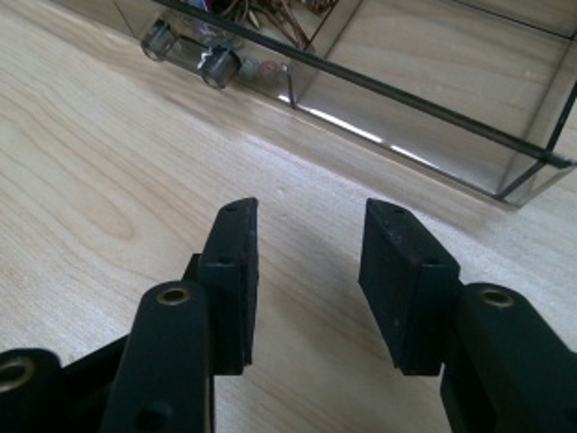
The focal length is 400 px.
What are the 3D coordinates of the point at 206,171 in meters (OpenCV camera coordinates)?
(-0.028, -0.015, 0.136)

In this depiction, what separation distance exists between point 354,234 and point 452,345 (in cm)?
5.6

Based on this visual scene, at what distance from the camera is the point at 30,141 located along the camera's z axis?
145 mm

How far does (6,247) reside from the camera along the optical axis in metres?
0.132

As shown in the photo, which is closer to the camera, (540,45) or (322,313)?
(322,313)

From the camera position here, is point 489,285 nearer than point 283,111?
Yes

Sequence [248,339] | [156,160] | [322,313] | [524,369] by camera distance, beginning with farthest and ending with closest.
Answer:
1. [156,160]
2. [322,313]
3. [248,339]
4. [524,369]

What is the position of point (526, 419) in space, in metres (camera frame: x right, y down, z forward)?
(0.028, 0.024, 0.048)

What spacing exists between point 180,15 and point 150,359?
11.0 cm

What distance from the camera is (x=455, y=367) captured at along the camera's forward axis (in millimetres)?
70

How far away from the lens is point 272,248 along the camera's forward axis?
4.93 inches

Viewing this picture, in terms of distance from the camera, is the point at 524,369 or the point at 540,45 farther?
the point at 540,45

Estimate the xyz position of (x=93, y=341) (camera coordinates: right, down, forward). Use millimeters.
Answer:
(-59, 38, 119)

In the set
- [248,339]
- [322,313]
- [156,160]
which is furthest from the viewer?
[156,160]

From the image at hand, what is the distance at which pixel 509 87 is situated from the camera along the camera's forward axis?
13.7cm

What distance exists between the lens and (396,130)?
135 mm

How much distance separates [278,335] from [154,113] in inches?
3.54

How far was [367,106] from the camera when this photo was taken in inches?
5.47

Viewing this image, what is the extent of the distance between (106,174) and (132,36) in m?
0.060

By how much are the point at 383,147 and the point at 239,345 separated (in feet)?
0.281

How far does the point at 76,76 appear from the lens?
0.153 m

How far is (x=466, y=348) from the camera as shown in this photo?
65 mm

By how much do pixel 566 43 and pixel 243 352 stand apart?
0.151 meters
